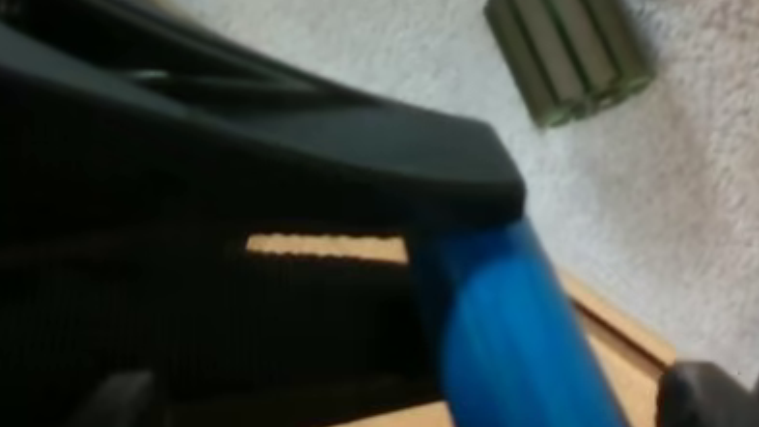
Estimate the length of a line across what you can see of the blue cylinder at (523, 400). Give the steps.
True size: about 1.6 cm
Endpoints: (455, 419), (604, 378)
Size in the image = sqrt((604 - 455)^2 + (419 - 378)^2) = 155 px
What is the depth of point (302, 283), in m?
0.159
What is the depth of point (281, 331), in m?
0.153
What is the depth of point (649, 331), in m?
0.367
